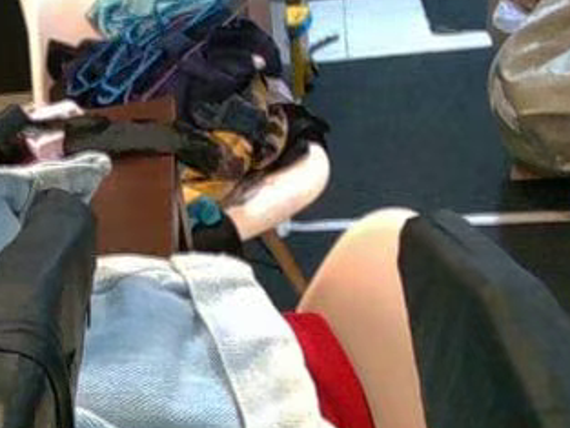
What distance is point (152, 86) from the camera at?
around 110.6 centimetres
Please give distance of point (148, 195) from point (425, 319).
around 46.0 centimetres
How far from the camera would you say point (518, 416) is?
around 7.5 centimetres
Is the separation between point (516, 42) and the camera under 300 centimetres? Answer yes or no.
yes
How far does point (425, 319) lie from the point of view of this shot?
around 10.0 centimetres
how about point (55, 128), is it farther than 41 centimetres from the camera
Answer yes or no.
yes
